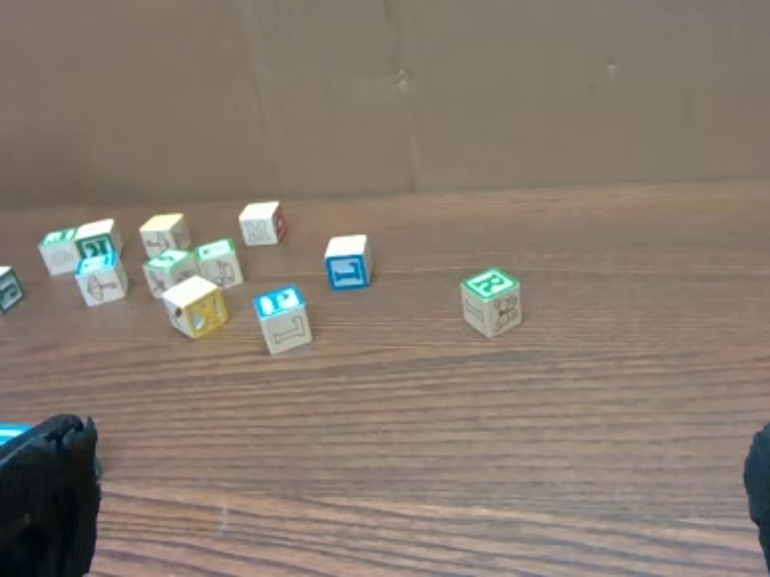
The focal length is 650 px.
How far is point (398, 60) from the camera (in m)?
0.599
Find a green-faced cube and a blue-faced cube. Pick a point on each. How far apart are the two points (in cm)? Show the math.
Green-faced cube: pixel (492, 289), depth ≈ 42.0 cm
Blue-faced cube: pixel (279, 305), depth ≈ 43.4 cm
Difference in the image plane ≈ 14.2 cm
Depth difference = 43.4 − 42.0 = 1.4 cm
Distance = √(difference in the image plane² + depth difference²) = √(14.2² + 1.4²) = 14.3 cm
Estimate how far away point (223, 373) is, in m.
0.422
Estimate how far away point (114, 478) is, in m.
0.350
